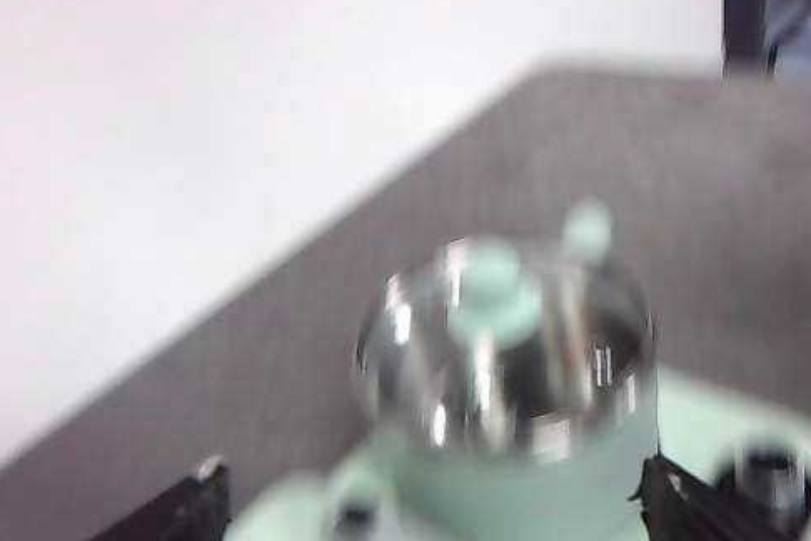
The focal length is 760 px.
Give the distance from the end effector fingertips to the steamer at x=508, y=476. (Unit: inches) Round it. Answer in a sentence.
The gap between the jaw tips and the steamer at x=508, y=476 is about 9in.

